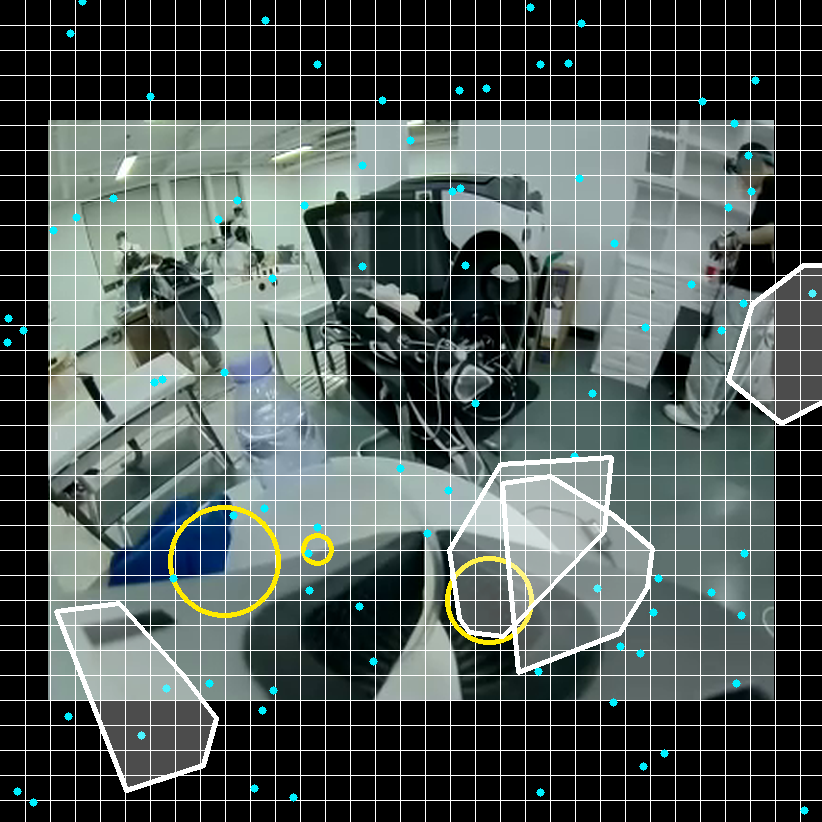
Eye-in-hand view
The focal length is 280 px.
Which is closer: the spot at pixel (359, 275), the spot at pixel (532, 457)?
spot at pixel (359, 275)
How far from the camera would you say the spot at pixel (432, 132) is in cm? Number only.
319.2
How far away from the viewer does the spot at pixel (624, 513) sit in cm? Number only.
92.0
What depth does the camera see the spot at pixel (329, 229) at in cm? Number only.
71.1
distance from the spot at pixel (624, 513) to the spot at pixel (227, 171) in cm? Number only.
744.0
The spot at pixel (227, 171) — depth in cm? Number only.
397.1
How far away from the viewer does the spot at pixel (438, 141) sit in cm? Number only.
323.8
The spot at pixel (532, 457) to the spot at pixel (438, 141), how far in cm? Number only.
477.0
